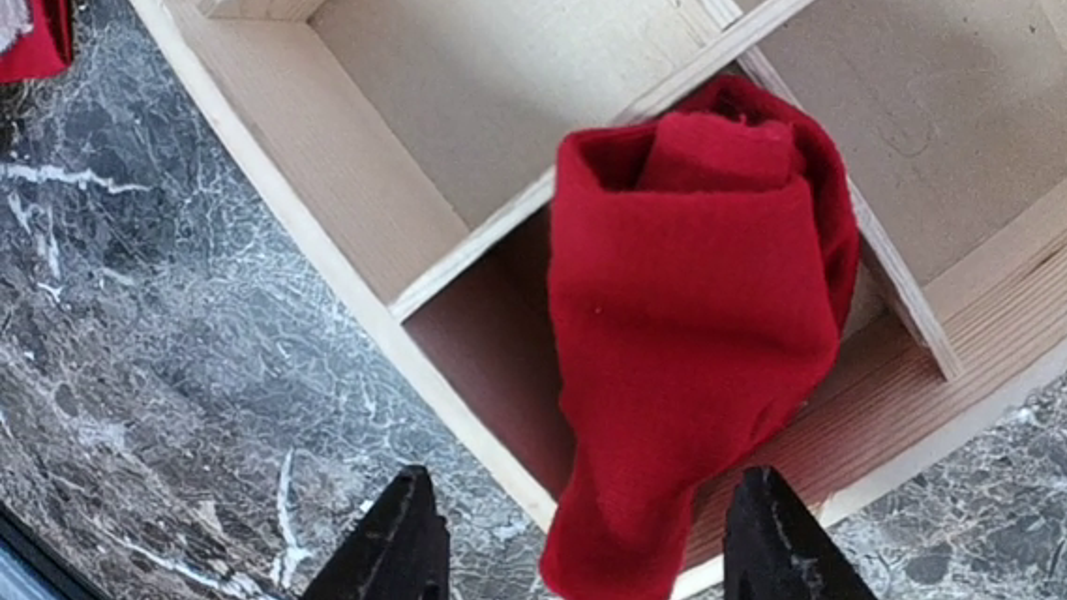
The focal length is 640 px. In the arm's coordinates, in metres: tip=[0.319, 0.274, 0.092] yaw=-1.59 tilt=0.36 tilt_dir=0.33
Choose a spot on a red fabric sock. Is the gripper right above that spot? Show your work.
Red fabric sock: at (706, 231)
Going straight down, the gripper lands at: (601, 456)
Error right in the picture ≈ 0.013 m
Error up in the picture ≈ 0.034 m
Picture right, in the arm's axes = (cos(yaw), sin(yaw)) = (cos(-1.59), sin(-1.59)) = (-0.019, -1.000)
Picture up, in the arm's axes = (-sin(yaw), cos(yaw)) = (1.000, -0.019)
Move = error right * picture right + error up * picture up = 0.013 * (-0.019, -1.000) + 0.034 * (1.000, -0.019) = (0.034, -0.014) m
New position = tip + move = (0.319, 0.274) + (0.034, -0.014) = (0.353, 0.260) m
Length of the move = sqrt(0.034^2 + (-0.014)^2) = 0.037 m
Lined up (within 0.02 m)? 0.037 >= 0.02, so no
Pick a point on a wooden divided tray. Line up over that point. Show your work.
Wooden divided tray: at (389, 10)
Going straight down, the gripper lands at: (601, 456)
Error right in the picture ≈ -0.059 m
Error up in the picture ≈ 0.076 m
Picture right, in the arm's axes = (cos(yaw), sin(yaw)) = (cos(-1.59), sin(-1.59)) = (-0.019, -1.000)
Picture up, in the arm's axes = (-sin(yaw), cos(yaw)) = (1.000, -0.019)
Move = error right * picture right + error up * picture up = -0.059 * (-0.019, -1.000) + 0.076 * (1.000, -0.019) = (0.077, 0.058) m
New position = tip + move = (0.319, 0.274) + (0.077, 0.058) = (0.396, 0.332) m
Length of the move = sqrt(0.077^2 + 0.058^2) = 0.096 m
Lined up to begin with (within 0.02 m)? 0.096 >= 0.02, so no
